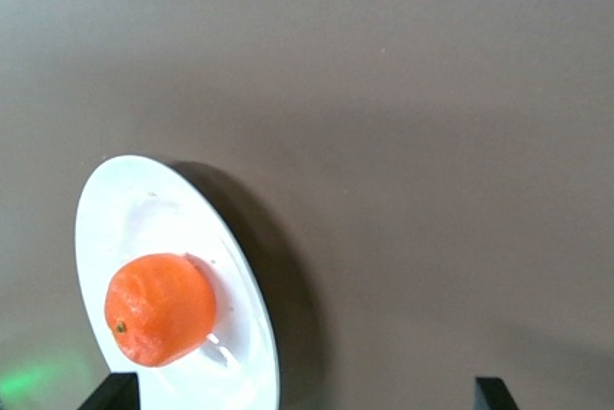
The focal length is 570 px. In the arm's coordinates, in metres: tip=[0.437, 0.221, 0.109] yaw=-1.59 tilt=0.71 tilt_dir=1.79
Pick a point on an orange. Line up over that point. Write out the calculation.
Orange: at (161, 297)
Where the gripper would land: (491, 261)
Offset right in the picture ≈ -0.191 m
Offset up in the picture ≈ -0.058 m
Picture right, in the arm's axes = (cos(yaw), sin(yaw)) = (cos(-1.59), sin(-1.59)) = (-0.019, -1.000)
Picture up, in the arm's axes = (-sin(yaw), cos(yaw)) = (1.000, -0.019)
Move = offset right · picture right + offset up · picture up = -0.191 · (-0.019, -1.000) + (-0.058) · (1.000, -0.019) = (-0.054, 0.192) m
New position = tip + move = (0.437, 0.221) + (-0.054, 0.192) = (0.383, 0.413) m
Length of the move = √((-0.054)² + 0.192²) = 0.199 m
Lined up before the move (within 0.02 m)? 0.199 ≥ 0.02, so no
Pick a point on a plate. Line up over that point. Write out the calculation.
Plate: at (209, 403)
Where the gripper would land: (491, 261)
Offset right in the picture ≈ -0.199 m
Offset up in the picture ≈ -0.157 m
Picture right, in the arm's axes = (cos(yaw), sin(yaw)) = (cos(-1.59), sin(-1.59)) = (-0.019, -1.000)
Picture up, in the arm's axes = (-sin(yaw), cos(yaw)) = (1.000, -0.019)
Move = offset right · picture right + offset up · picture up = -0.199 · (-0.019, -1.000) + (-0.157) · (1.000, -0.019) = (-0.153, 0.202) m
New position = tip + move = (0.437, 0.221) + (-0.153, 0.202) = (0.284, 0.423) m
Length of the move = √((-0.153)² + 0.202²) = 0.253 m
Lined up before the move (within 0.02 m)? 0.253 ≥ 0.02, so no
